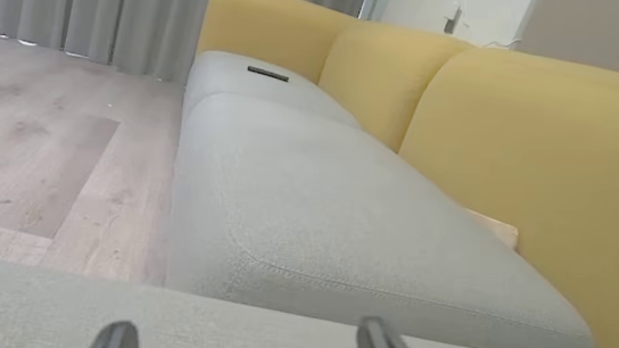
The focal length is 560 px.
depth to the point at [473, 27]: 230 centimetres
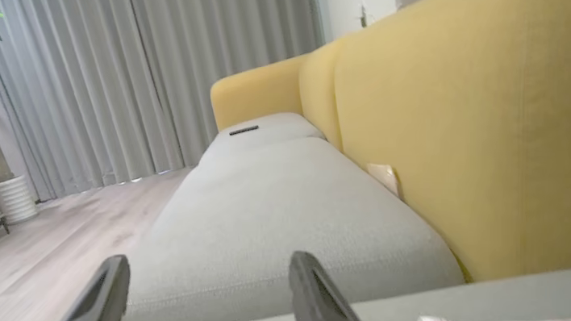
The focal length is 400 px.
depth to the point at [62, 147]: 372 centimetres
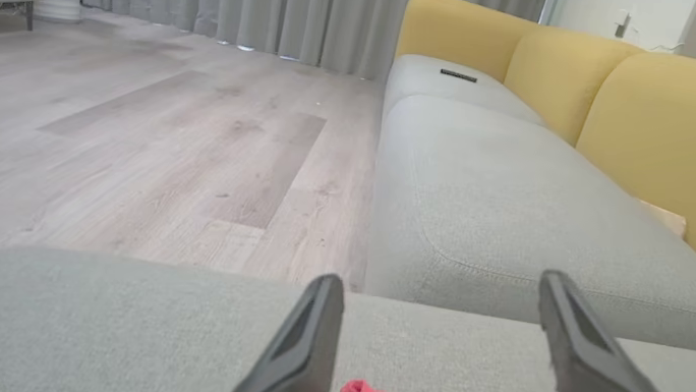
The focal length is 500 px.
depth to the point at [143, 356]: 32 centimetres
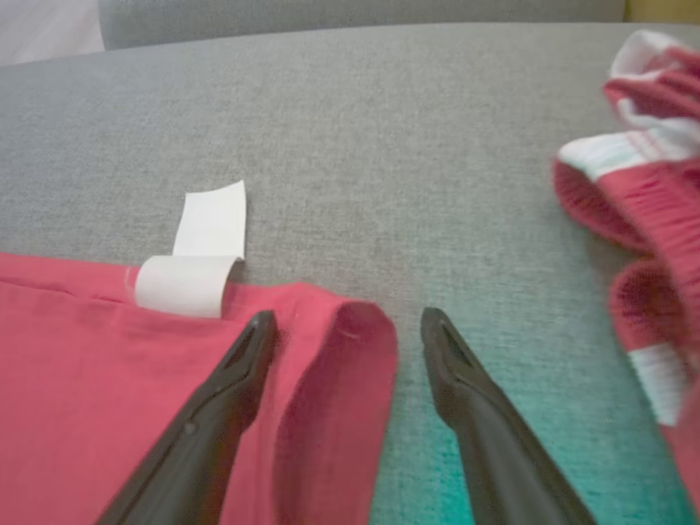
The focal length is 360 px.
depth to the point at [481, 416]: 7 centimetres
